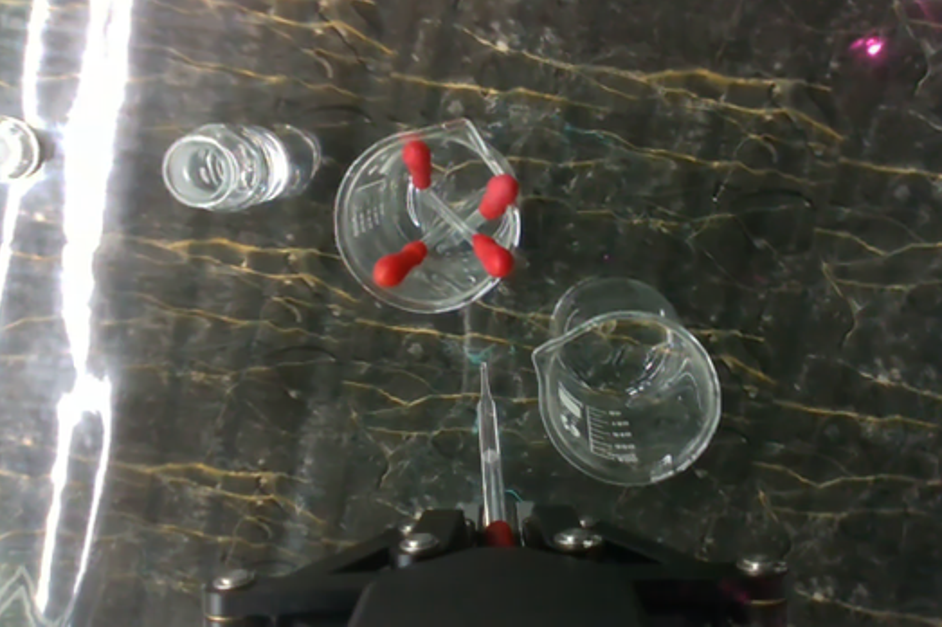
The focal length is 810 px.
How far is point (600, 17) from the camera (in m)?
0.446
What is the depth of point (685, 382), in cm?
44.3
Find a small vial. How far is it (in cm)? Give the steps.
Position in the image: (236, 166)
Edge pixels: (241, 127), (241, 209)
Size in the image = 209 - 127 = 82 px
Physical size: about 4.4 cm
Depth = focal length * physical size / size in the image = 810 * 4.4 / 82 = 43.5 cm
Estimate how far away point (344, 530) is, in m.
0.521
